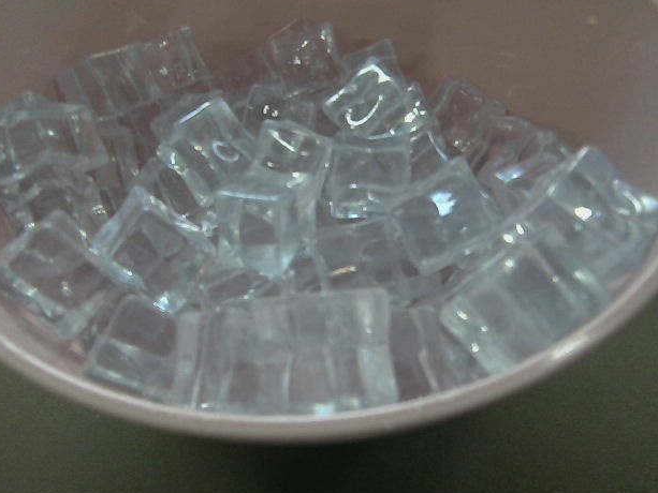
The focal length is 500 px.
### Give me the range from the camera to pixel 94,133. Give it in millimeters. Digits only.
173

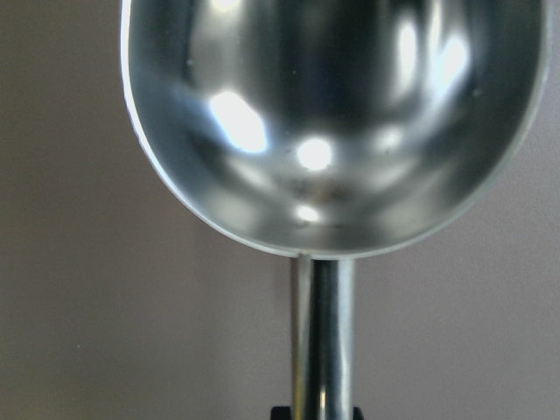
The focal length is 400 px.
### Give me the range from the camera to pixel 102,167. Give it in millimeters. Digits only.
194

